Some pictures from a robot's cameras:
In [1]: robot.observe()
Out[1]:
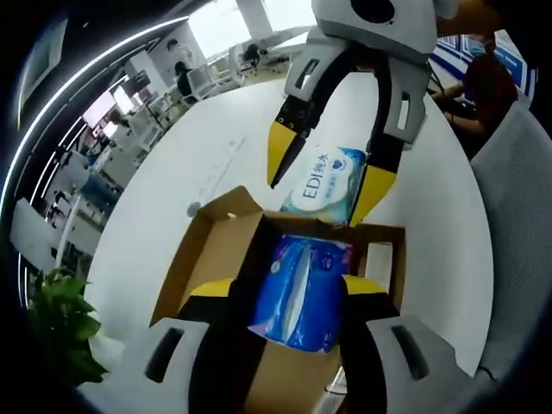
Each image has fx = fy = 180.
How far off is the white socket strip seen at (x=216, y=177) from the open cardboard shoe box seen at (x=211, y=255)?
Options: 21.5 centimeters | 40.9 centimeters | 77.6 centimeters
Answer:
21.5 centimeters
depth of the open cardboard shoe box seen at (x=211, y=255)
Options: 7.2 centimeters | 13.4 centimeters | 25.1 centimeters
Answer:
25.1 centimeters
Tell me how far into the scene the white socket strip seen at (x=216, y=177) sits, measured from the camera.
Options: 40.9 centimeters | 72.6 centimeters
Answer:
40.9 centimeters
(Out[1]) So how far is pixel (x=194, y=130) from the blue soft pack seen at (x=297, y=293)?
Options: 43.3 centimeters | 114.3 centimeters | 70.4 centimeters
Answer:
70.4 centimeters
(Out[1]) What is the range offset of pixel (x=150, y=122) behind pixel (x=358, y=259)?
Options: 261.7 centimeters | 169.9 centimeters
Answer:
169.9 centimeters
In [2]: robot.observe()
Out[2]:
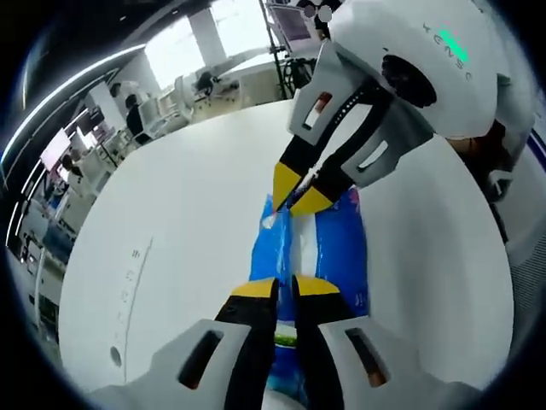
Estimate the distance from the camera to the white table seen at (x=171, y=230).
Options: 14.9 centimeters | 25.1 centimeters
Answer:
25.1 centimeters
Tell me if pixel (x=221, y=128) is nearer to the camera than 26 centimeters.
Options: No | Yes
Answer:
No
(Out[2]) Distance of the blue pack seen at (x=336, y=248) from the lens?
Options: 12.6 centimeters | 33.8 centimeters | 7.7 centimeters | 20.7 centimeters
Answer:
12.6 centimeters
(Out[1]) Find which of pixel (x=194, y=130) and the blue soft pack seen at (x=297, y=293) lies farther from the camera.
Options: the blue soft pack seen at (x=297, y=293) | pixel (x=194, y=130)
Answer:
pixel (x=194, y=130)
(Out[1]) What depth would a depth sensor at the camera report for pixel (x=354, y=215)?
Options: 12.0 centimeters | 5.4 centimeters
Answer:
12.0 centimeters
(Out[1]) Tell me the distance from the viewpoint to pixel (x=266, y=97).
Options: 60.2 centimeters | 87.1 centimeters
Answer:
60.2 centimeters
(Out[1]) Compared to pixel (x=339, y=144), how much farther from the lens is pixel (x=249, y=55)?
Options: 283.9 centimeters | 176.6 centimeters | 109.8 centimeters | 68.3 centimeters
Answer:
283.9 centimeters
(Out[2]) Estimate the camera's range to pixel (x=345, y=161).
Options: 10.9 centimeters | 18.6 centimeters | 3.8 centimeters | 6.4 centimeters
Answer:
10.9 centimeters
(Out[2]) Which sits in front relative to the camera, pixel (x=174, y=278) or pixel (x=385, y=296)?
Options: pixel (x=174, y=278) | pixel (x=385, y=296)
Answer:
pixel (x=385, y=296)
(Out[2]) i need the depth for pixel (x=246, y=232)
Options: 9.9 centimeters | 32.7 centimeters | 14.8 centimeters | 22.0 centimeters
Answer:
22.0 centimeters
